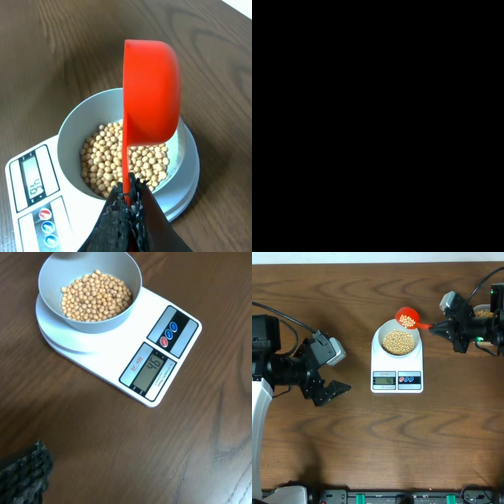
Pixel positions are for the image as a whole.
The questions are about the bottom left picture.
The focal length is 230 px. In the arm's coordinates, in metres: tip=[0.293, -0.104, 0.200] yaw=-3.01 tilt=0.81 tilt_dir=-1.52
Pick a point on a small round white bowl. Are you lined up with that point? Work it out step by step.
Small round white bowl: pixel (124, 269)
Spot straight below the gripper: (144, 460)
Offset right in the image ≈ -0.036 m
Offset up in the image ≈ 0.243 m
Image right, in the arm's axes = (cos(yaw), sin(yaw)) = (cos(-3.01), sin(-3.01)) = (-0.991, -0.131)
Image up, in the arm's axes = (-sin(yaw), cos(yaw)) = (0.131, -0.991)
Move = offset right × image right + offset up × image up = -0.036 × (-0.991, -0.131) + 0.243 × (0.131, -0.991) = (0.068, -0.236) m
New position = tip + move = (0.293, -0.104) + (0.068, -0.236) = (0.361, -0.340) m
Distance to move = √(0.068² + (-0.236)²) = 0.246 m
Lined up (within 0.02 m)? 0.246 ≥ 0.02, so no
